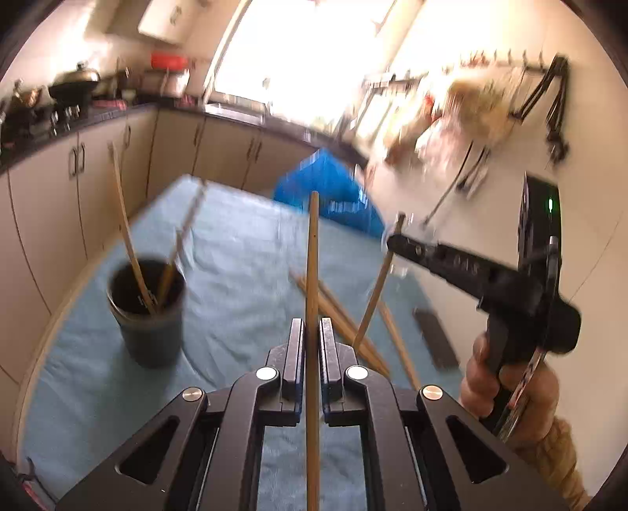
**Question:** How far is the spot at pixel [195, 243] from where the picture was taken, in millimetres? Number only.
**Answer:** 396

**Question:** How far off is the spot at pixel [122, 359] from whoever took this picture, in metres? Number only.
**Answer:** 0.194

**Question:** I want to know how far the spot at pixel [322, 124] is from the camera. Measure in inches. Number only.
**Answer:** 72.0

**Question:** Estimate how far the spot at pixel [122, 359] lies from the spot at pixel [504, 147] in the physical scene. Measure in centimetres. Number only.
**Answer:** 99.1

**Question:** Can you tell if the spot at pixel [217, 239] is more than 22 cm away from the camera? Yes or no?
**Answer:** Yes

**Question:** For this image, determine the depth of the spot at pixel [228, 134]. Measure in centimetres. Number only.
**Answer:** 126.8

